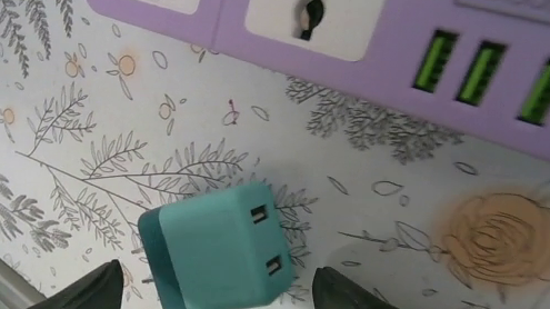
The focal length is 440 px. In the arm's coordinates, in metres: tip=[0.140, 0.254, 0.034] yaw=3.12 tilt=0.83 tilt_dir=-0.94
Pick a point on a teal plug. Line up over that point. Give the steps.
Teal plug: at (215, 247)
Spot straight below the gripper: (217, 275)
Gap right in the image ~ 0.003 m
Gap up in the image ~ 0.012 m
Image right, in the arm's axes = (cos(yaw), sin(yaw)) = (cos(3.12), sin(3.12)) = (-1.000, 0.022)
Image up, in the arm's axes = (-sin(yaw), cos(yaw)) = (-0.022, -1.000)
Move = gap right * image right + gap up * image up = 0.003 * (-1.000, 0.022) + 0.012 * (-0.022, -1.000) = (-0.003, -0.012) m
New position = tip + move = (0.140, 0.254) + (-0.003, -0.012) = (0.137, 0.242) m
Length of the move = sqrt((-0.003)**2 + (-0.012)**2) = 0.012 m
Lined up before the move (within 0.02 m)? 0.012 < 0.02, so yes
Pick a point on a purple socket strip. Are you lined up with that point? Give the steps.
Purple socket strip: at (365, 9)
Spot straight below the gripper: (217, 275)
Gap right in the image ~ 0.046 m
Gap up in the image ~ 0.078 m
Image right, in the arm's axes = (cos(yaw), sin(yaw)) = (cos(3.12), sin(3.12)) = (-1.000, 0.022)
Image up, in the arm's axes = (-sin(yaw), cos(yaw)) = (-0.022, -1.000)
Move = gap right * image right + gap up * image up = 0.046 * (-1.000, 0.022) + 0.078 * (-0.022, -1.000) = (-0.048, -0.077) m
New position = tip + move = (0.140, 0.254) + (-0.048, -0.077) = (0.092, 0.177) m
Length of the move = sqrt((-0.048)**2 + (-0.077)**2) = 0.091 m
Lined up (within 0.02 m)? 0.091 >= 0.02, so no
